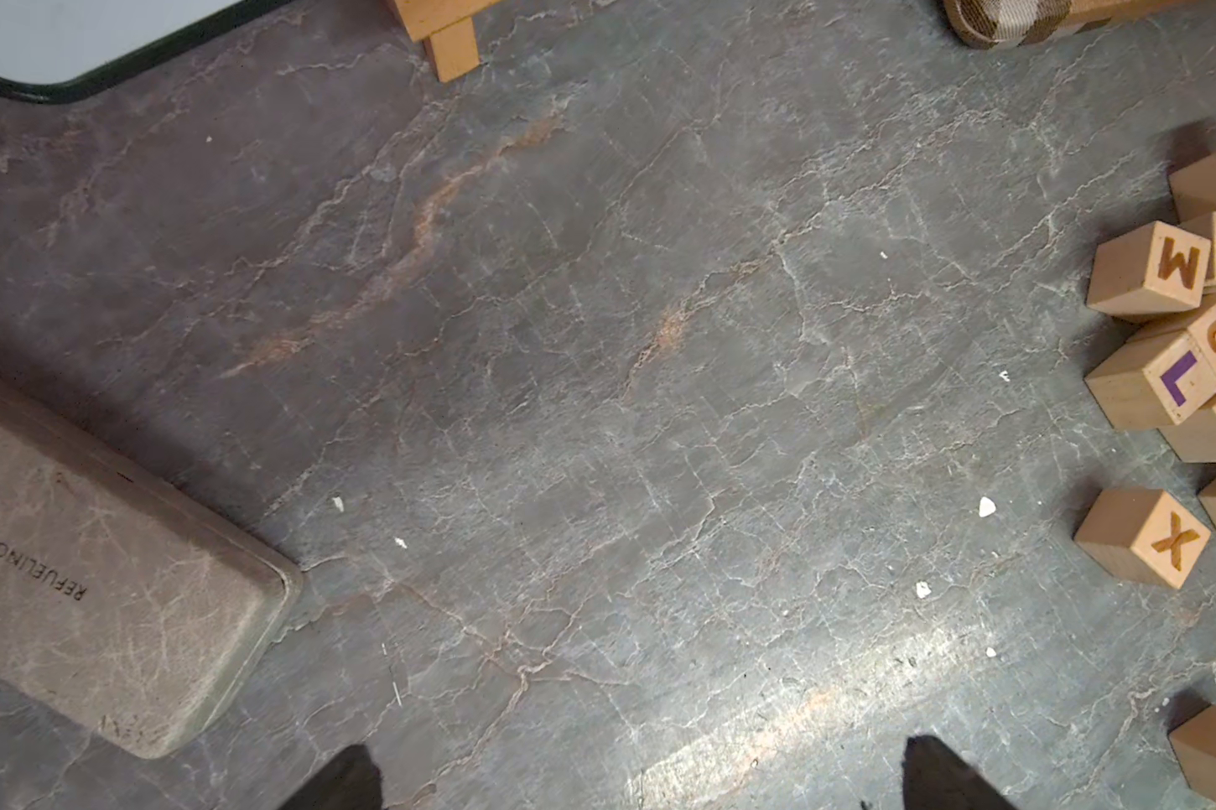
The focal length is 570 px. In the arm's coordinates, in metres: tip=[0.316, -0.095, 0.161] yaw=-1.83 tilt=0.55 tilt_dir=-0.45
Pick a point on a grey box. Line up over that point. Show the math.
Grey box: at (18, 542)
Where the gripper would land: (601, 597)
Error right in the picture ≈ -0.198 m
Error up in the picture ≈ 0.027 m
Picture right, in the arm's axes = (cos(yaw), sin(yaw)) = (cos(-1.83), sin(-1.83)) = (-0.256, -0.967)
Picture up, in the arm's axes = (-sin(yaw), cos(yaw)) = (0.967, -0.256)
Move = error right × picture right + error up × picture up = -0.198 × (-0.256, -0.967) + 0.027 × (0.967, -0.256) = (0.077, 0.185) m
New position = tip + move = (0.316, -0.095) + (0.077, 0.185) = (0.393, 0.090) m
Length of the move = √(0.077² + 0.185²) = 0.200 m
Already lined up (within 0.02 m)? 0.200 ≥ 0.02, so no
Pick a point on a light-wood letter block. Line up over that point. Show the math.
Light-wood letter block: at (1147, 276)
Where the gripper would land: (601, 597)
Error right in the picture ≈ 0.243 m
Error up in the picture ≈ 0.133 m
Picture right, in the arm's axes = (cos(yaw), sin(yaw)) = (cos(-1.83), sin(-1.83)) = (-0.256, -0.967)
Picture up, in the arm's axes = (-sin(yaw), cos(yaw)) = (0.967, -0.256)
Move = error right × picture right + error up × picture up = 0.243 × (-0.256, -0.967) + 0.133 × (0.967, -0.256) = (0.066, -0.269) m
New position = tip + move = (0.316, -0.095) + (0.066, -0.269) = (0.382, -0.364) m
Length of the move = √(0.066² + (-0.269)²) = 0.277 m
Already lined up (within 0.02 m)? 0.277 ≥ 0.02, so no
